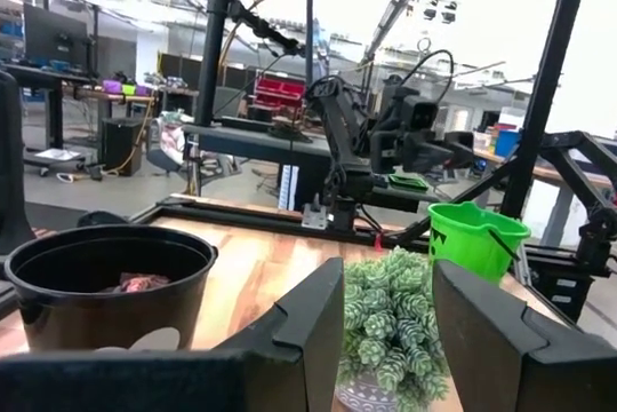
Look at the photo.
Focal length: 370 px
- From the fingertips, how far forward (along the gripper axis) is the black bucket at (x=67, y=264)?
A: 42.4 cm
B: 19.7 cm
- B
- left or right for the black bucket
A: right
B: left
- B
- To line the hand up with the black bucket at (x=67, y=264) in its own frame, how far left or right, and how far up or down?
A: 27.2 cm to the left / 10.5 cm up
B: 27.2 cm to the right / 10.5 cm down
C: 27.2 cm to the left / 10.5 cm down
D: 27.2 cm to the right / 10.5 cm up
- C
